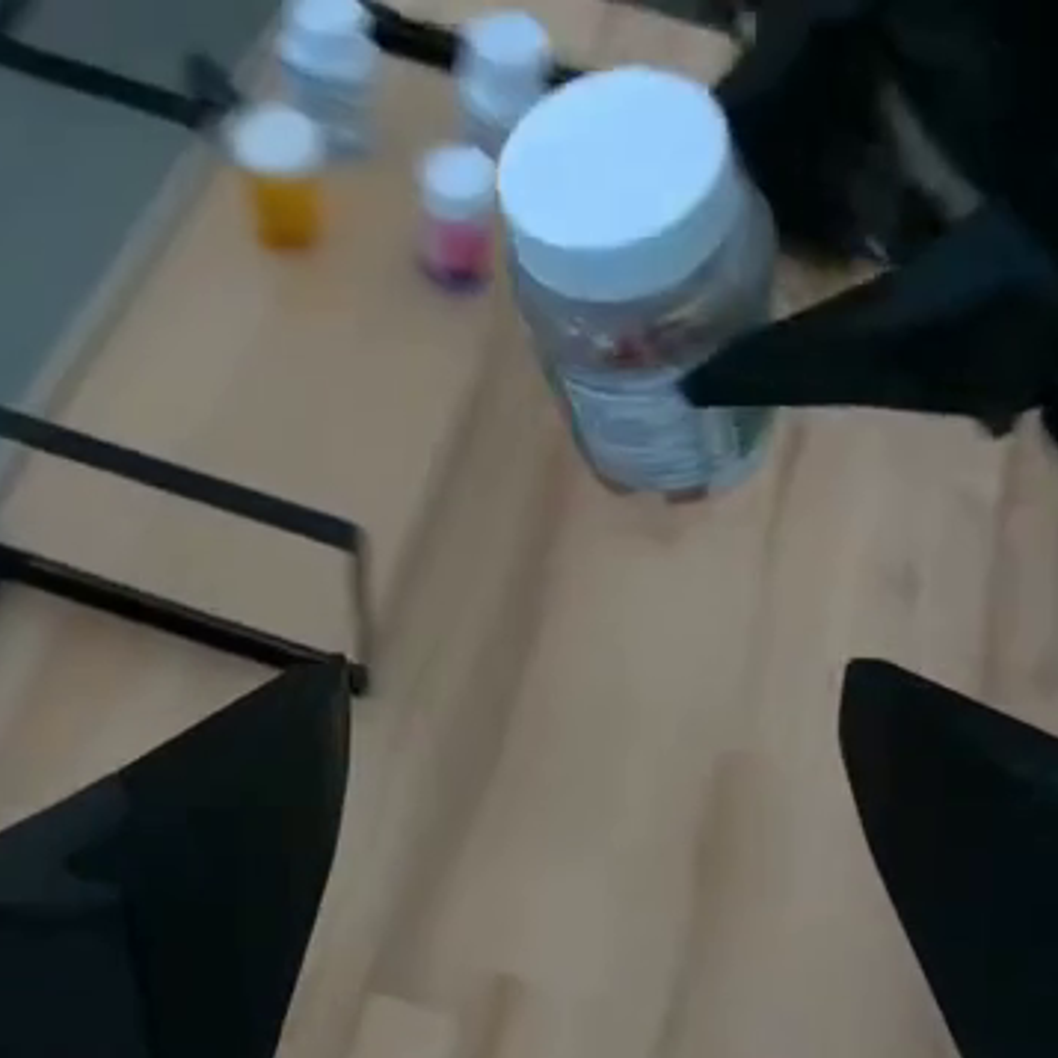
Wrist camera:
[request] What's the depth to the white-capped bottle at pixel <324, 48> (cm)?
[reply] around 53.2 centimetres
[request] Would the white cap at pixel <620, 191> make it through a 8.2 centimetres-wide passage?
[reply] yes
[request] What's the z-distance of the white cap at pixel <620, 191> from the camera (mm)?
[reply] around 203 millimetres
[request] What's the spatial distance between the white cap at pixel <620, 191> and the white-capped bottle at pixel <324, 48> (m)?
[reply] around 0.407 metres
